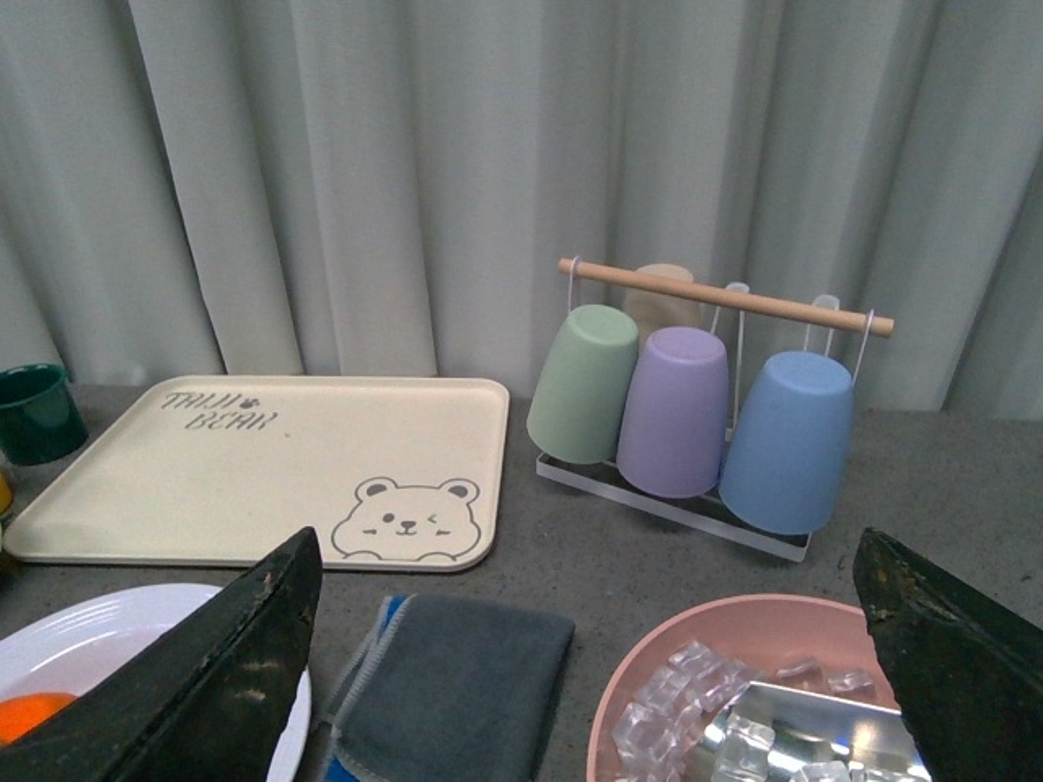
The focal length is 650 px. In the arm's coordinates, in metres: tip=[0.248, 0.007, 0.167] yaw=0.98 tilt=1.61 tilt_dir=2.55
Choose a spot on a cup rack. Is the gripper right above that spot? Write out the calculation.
Cup rack: pixel (704, 512)
Spot straight below the gripper: below the image
Error right in the image ≈ 0.126 m
Error up in the image ≈ 0.329 m
Image right, in the arm's axes = (cos(yaw), sin(yaw)) = (cos(0.98), sin(0.98)) = (0.557, 0.830)
Image up, in the arm's axes = (-sin(yaw), cos(yaw)) = (-0.830, 0.557)
Move = error right * image right + error up * image up = 0.126 * (0.557, 0.830) + 0.329 * (-0.830, 0.557) = (-0.203, 0.288) m
Goal = tip + move = (0.248, 0.007) + (-0.203, 0.288) = (0.045, 0.295) m
Distance to move = sqrt((-0.203)^2 + 0.288^2) = 0.352 m
Lined up (within 0.02 m)? 0.352 >= 0.02, so no
